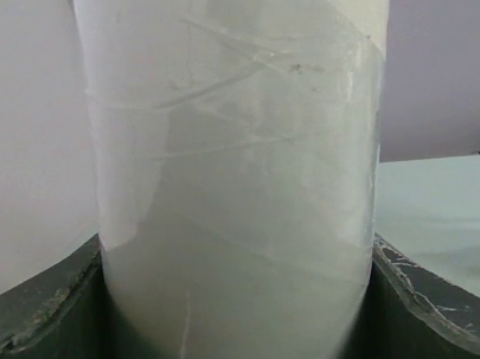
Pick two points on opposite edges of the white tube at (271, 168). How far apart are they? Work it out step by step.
True size ≈ 5.0 cm
Edge pixels: (97, 168), (373, 168)
Size in pixels = 373 − 97 = 276 px
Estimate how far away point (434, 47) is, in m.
0.752
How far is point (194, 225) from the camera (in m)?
0.084
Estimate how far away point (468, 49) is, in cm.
73.6
